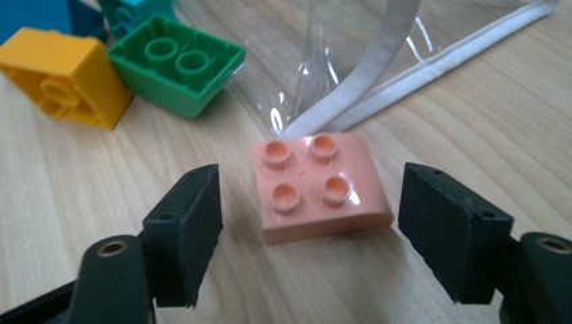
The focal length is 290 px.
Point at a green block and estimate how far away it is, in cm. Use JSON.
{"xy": [176, 64], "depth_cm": 12.2}
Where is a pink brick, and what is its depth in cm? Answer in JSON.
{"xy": [323, 199], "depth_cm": 9.2}
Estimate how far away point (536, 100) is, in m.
0.15
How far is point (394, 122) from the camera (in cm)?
13.5
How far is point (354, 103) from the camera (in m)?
0.11
